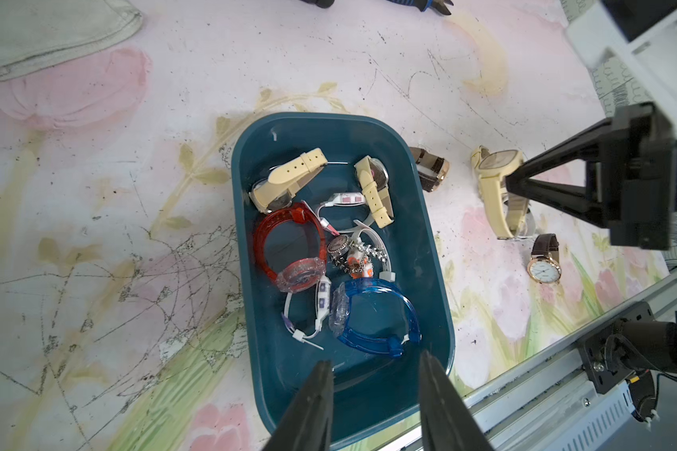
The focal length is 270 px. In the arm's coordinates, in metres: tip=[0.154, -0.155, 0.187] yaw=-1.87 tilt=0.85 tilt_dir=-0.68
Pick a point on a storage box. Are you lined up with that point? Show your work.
Storage box: pixel (431, 255)
Spot straight below the gripper: (308, 338)
Gap right in the image ≈ 0.104 m
Gap up in the image ≈ 0.068 m
Image right, in the arm's axes = (cos(yaw), sin(yaw)) = (cos(-1.87), sin(-1.87)) = (-0.295, -0.956)
Image up, in the arm's axes = (-sin(yaw), cos(yaw)) = (0.956, -0.295)
Move = gap right × image right + gap up × image up = 0.104 × (-0.295, -0.956) + 0.068 × (0.956, -0.295) = (0.034, -0.119) m
Goal = tip + move = (0.154, -0.155) + (0.034, -0.119) = (0.188, -0.274) m
Distance to move = √(0.034² + (-0.119)²) = 0.124 m
Lined up (within 0.02 m)? 0.124 ≥ 0.02, so no
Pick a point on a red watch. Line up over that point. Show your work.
Red watch: pixel (299, 276)
Spot straight below the gripper: (308, 338)
Gap right in the image ≈ -0.014 m
Gap up in the image ≈ 0.047 m
Image right, in the arm's axes = (cos(yaw), sin(yaw)) = (cos(-1.87), sin(-1.87)) = (-0.295, -0.956)
Image up, in the arm's axes = (-sin(yaw), cos(yaw)) = (0.956, -0.295)
Move = gap right × image right + gap up × image up = -0.014 × (-0.295, -0.956) + 0.047 × (0.956, -0.295) = (0.049, 0.000) m
Goal = tip + move = (0.154, -0.155) + (0.049, 0.000) = (0.203, -0.155) m
Distance to move = √(0.049² + 0.000²) = 0.049 m
Lined up before the move (within 0.02 m)? 0.049 ≥ 0.02, so no
